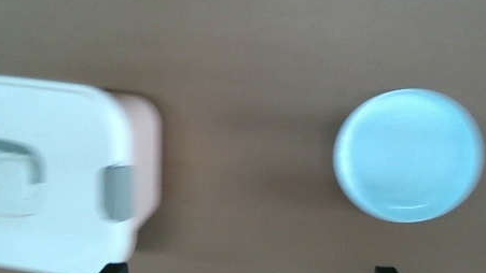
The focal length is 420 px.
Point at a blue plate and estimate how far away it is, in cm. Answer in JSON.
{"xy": [407, 154], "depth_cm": 56.6}
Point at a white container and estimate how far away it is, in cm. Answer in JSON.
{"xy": [49, 164], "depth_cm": 48.6}
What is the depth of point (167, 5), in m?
0.590
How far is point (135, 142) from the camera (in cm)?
48.8
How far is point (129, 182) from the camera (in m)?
0.476
